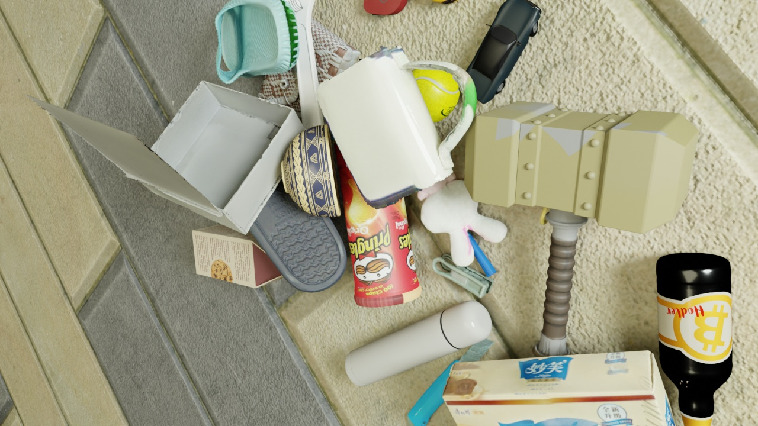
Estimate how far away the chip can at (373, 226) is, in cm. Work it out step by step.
Opposite edges: (335, 144), (358, 304)
Physical size across the line of sight ~ 20.3 cm
Size in pixels = sqrt((358 - 335)**2 + (304 - 144)**2) = 162 px
Focal length ~ 540 px
Distance from the camera = focal length * physical size / size in pixels = 540 * 20.3 / 162 = 67.7 cm
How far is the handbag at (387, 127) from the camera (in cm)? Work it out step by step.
Opposite edges: (339, 151), (474, 84)
Physical size across the line of sight ~ 15.5 cm
Size in pixels = sqrt((474 - 339)**2 + (151 - 84)**2) = 151 px
Distance from the camera = focal length * physical size / size in pixels = 540 * 15.5 / 151 = 55.4 cm
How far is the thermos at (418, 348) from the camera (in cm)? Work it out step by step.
Opposite edges: (347, 374), (489, 313)
Physical size across the line of sight ~ 20.0 cm
Size in pixels = sqrt((489 - 347)**2 + (374 - 313)**2) = 155 px
Distance from the camera = focal length * physical size / size in pixels = 540 * 20.0 / 155 = 69.7 cm
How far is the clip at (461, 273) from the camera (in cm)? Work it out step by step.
Opposite edges: (434, 259), (489, 290)
Physical size across the line of sight ~ 7.7 cm
Size in pixels = sqrt((489 - 434)**2 + (290 - 259)**2) = 63 px
Distance from the camera = focal length * physical size / size in pixels = 540 * 7.7 / 63 = 66.0 cm
